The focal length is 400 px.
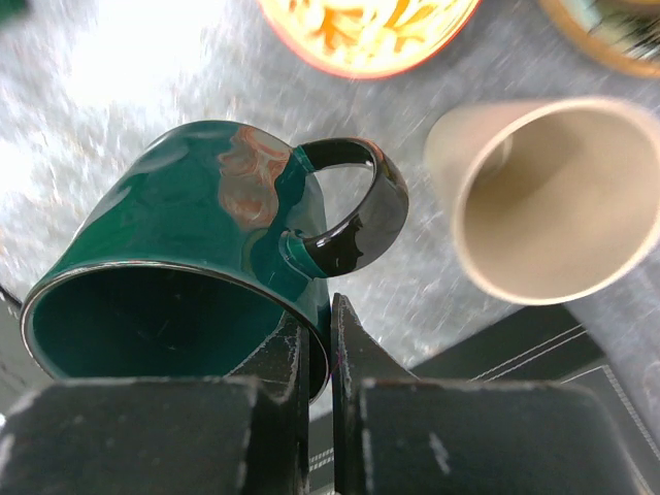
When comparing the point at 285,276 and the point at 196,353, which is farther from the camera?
the point at 196,353

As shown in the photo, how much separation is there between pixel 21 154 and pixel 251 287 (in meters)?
0.285

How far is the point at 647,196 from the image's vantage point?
0.164m

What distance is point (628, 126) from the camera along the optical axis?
0.151m

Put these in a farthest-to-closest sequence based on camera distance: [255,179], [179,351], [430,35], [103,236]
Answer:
[430,35]
[179,351]
[255,179]
[103,236]

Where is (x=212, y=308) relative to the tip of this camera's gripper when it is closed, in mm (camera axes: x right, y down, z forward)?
(-46, 4, 18)

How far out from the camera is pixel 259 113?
0.887ft

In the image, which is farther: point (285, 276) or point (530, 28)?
point (530, 28)

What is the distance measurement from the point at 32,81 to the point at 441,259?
0.312 meters

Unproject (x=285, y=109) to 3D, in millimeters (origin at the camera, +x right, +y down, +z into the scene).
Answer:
(-29, -93, 269)

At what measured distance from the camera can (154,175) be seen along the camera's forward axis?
0.396ft

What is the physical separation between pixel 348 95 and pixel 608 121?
0.154m

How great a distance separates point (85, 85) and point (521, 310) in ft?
1.194

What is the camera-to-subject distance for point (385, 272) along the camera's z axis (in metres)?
0.321

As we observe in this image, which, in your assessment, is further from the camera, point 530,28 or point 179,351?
point 530,28

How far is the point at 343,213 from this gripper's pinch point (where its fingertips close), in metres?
0.159

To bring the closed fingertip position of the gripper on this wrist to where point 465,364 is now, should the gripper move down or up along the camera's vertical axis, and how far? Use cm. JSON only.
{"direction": "down", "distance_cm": 7.3}

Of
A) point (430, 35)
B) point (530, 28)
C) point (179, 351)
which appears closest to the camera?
point (179, 351)

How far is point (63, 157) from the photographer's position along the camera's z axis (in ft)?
0.935

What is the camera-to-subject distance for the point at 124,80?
0.861 feet

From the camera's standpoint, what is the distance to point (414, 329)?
13.52 inches

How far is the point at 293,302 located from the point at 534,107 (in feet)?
0.391

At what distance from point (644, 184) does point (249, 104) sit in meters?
0.221

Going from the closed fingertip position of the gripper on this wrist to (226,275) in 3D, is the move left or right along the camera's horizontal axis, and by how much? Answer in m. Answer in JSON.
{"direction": "left", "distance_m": 0.022}

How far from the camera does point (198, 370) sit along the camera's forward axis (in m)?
0.153

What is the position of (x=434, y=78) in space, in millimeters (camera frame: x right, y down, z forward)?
(69, -110, 259)

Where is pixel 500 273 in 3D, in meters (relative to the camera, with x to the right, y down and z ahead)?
(0.079, 0.012, 0.185)
